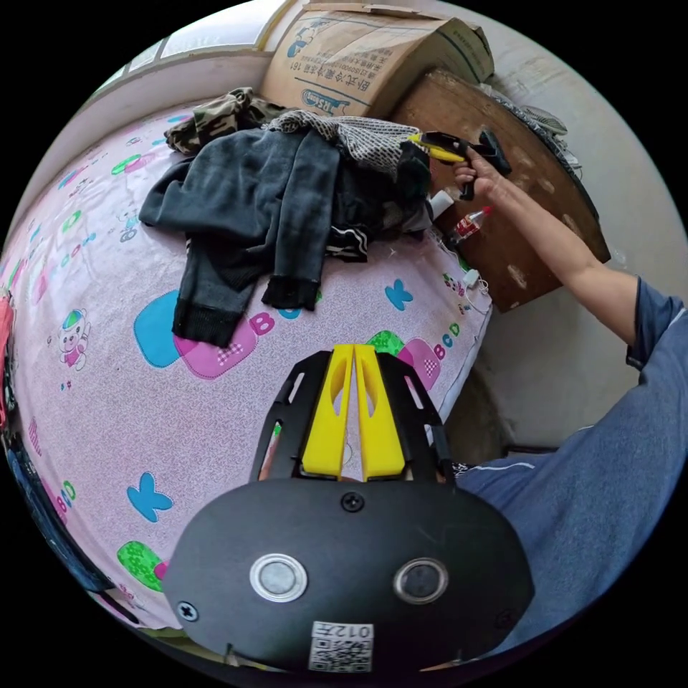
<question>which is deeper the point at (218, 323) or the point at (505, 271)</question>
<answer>the point at (505, 271)</answer>
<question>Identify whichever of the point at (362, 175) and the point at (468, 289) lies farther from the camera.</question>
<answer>the point at (468, 289)</answer>
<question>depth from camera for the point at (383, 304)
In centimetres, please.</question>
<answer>47.1 centimeters</answer>
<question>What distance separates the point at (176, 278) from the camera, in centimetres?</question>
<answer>27.8 centimeters</answer>
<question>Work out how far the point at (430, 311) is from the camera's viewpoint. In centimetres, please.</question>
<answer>54.2 centimeters</answer>
